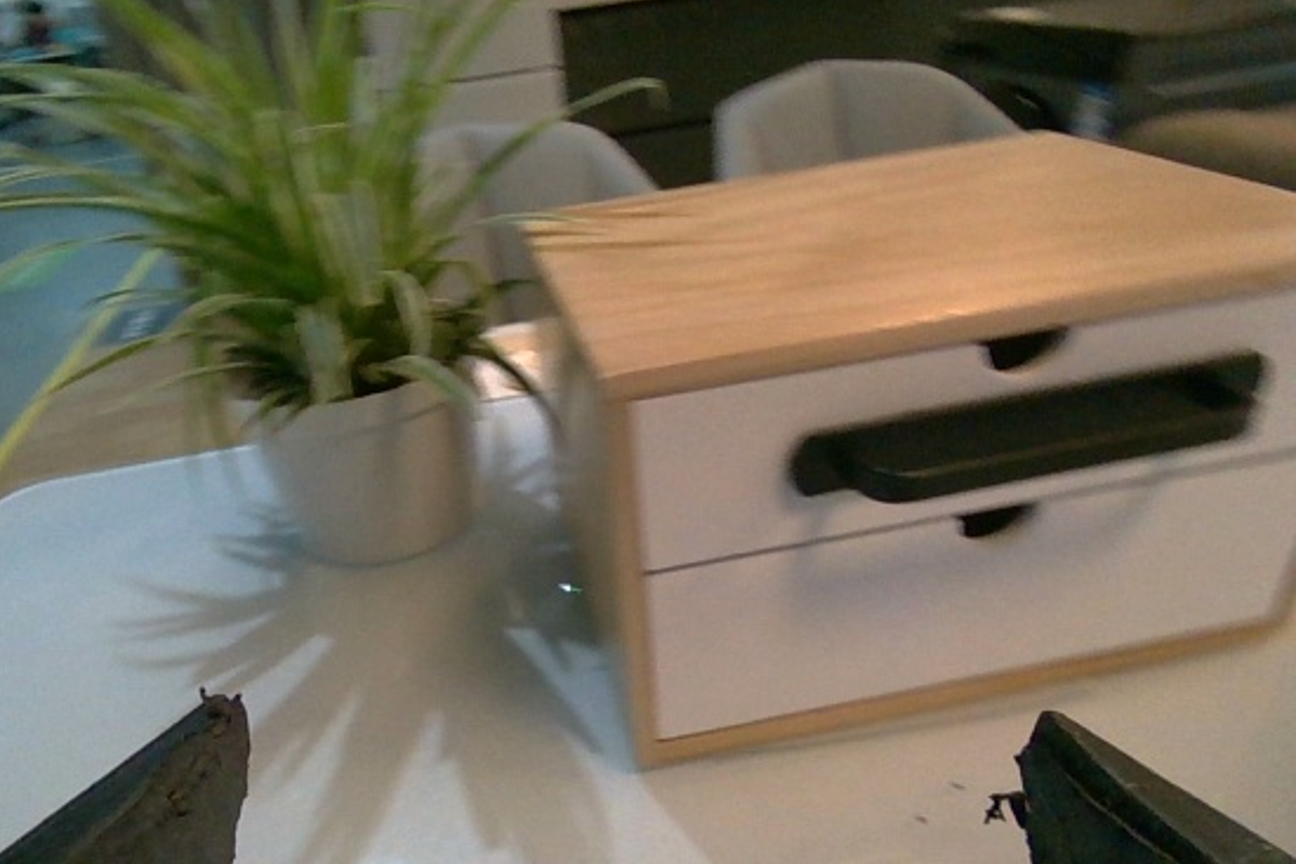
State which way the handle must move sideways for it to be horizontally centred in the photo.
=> left
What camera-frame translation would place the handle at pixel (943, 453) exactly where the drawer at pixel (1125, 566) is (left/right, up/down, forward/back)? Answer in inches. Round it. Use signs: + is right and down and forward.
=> [+5, +2, +3]
